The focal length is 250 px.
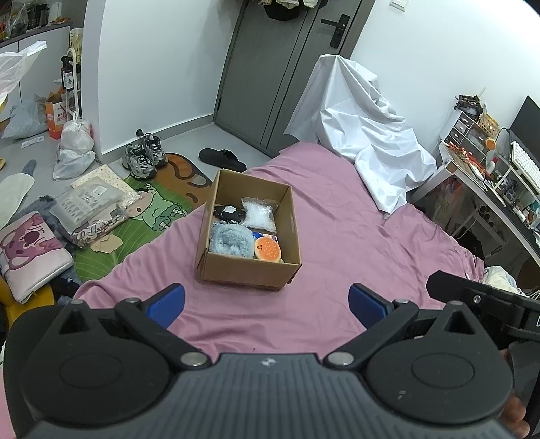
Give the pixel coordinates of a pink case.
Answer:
(30,250)

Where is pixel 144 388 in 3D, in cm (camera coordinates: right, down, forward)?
(-2.9, 3.8, 4.4)

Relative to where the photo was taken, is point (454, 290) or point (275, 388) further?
point (454, 290)

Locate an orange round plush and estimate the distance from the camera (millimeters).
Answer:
[267, 249], 401 millimeters

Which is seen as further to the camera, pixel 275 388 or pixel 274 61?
pixel 274 61

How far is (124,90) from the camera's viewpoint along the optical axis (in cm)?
92.6

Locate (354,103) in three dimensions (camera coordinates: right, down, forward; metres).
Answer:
(0.340, -0.480, 0.862)

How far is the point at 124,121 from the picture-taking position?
3.415ft

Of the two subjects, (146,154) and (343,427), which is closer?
(343,427)

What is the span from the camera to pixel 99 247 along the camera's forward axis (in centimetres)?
78.1

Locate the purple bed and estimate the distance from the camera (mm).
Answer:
(354, 243), 552 mm

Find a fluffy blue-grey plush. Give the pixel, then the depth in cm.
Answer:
(231, 240), 39.0 cm

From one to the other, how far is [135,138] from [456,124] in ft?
5.097

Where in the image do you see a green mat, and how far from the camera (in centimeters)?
[149,216], 95.9 centimeters

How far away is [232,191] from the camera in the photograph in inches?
19.20

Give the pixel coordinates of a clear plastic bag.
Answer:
(260, 213)

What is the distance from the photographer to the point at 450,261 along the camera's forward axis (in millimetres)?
625

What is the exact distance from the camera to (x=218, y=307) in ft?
1.230

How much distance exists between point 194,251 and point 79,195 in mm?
806

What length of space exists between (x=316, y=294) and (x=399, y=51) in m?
1.136

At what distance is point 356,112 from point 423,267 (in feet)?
2.097

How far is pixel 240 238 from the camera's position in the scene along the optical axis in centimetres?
38.9

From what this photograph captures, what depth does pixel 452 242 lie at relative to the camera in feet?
2.258
